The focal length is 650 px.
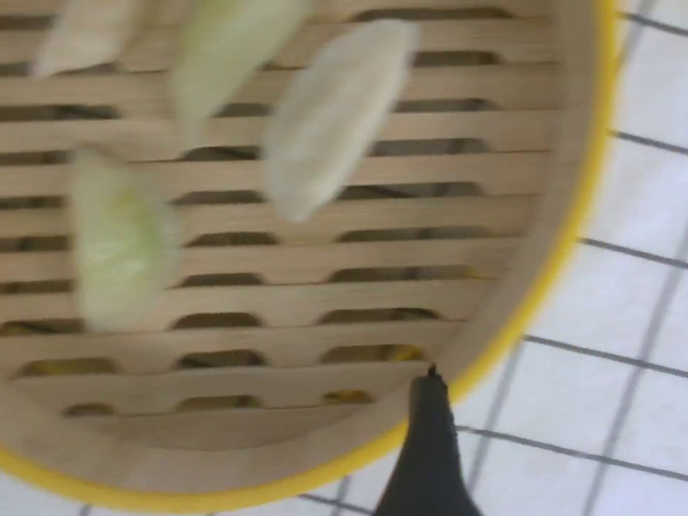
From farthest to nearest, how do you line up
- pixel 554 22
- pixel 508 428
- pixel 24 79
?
pixel 508 428 → pixel 24 79 → pixel 554 22

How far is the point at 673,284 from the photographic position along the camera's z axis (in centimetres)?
25.2

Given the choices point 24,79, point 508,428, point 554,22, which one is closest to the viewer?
point 554,22

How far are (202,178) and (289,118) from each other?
0.036 metres

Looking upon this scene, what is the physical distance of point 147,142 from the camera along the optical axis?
8.53 inches

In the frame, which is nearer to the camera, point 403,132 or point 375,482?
point 403,132

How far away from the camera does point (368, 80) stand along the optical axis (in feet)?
0.706

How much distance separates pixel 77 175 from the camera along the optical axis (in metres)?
0.217

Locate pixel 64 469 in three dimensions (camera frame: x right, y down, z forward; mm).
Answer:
(-88, 67, 204)

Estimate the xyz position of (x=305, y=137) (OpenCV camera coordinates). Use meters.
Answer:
(-0.013, -0.040, 0.215)

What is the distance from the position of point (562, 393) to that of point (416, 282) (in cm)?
8.4

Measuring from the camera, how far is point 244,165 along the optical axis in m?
0.217

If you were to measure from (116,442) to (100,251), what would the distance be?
66 mm

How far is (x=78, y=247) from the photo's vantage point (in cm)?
21.8

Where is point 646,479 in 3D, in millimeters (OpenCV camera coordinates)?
(119, 88, 259)

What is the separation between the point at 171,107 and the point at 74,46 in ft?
0.119

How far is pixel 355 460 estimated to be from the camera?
0.628 ft

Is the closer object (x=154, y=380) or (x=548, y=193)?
(x=548, y=193)

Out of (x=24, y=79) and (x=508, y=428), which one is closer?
(x=24, y=79)

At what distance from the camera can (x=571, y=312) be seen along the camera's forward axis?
0.252m

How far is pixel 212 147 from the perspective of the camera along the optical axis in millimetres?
218

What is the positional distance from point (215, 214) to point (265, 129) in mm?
33

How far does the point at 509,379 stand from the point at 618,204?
3.07 inches
